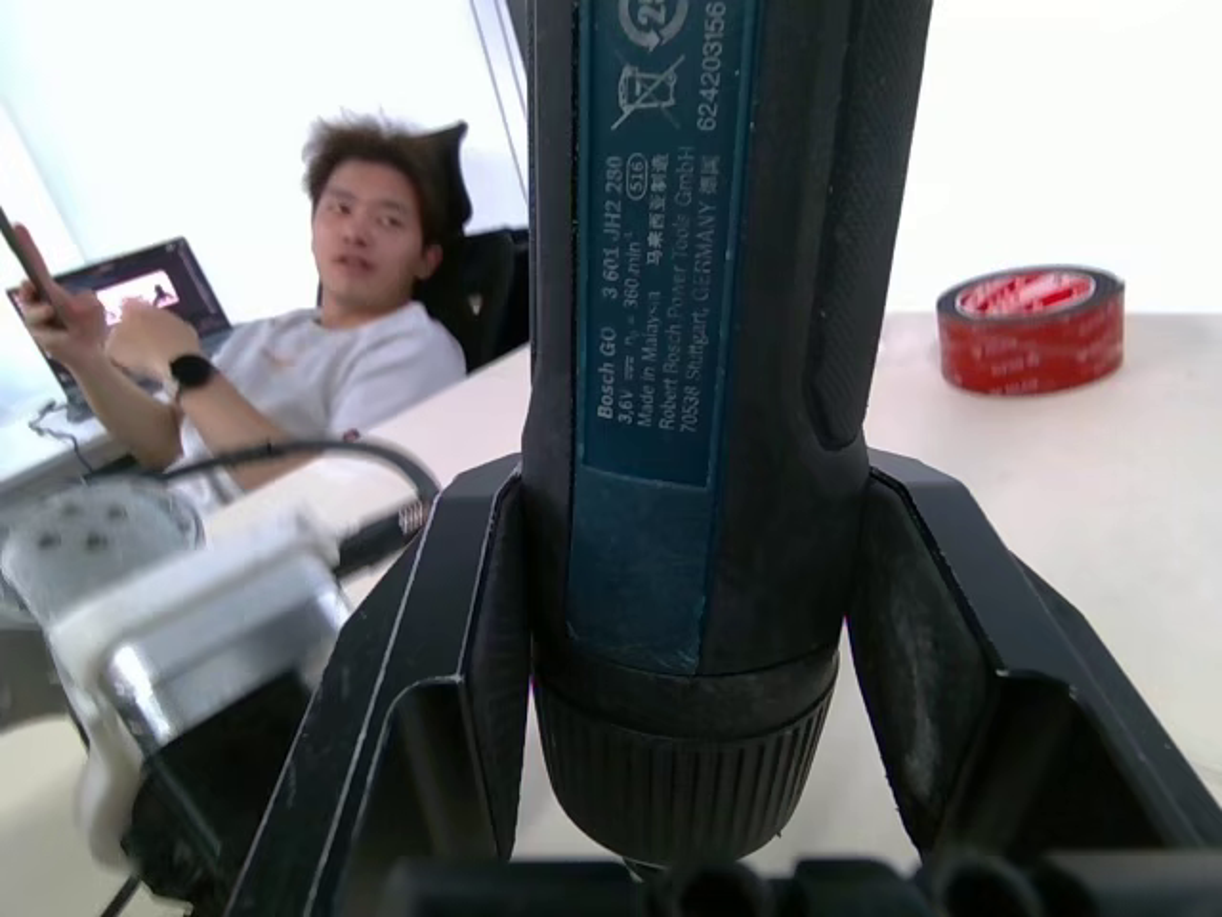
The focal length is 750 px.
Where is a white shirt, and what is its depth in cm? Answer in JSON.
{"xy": [319, 381], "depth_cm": 96.3}
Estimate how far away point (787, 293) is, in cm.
6.3
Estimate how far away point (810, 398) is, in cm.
6.6
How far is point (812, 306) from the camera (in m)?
0.064
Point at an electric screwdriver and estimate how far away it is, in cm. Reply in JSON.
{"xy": [715, 239], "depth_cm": 6.1}
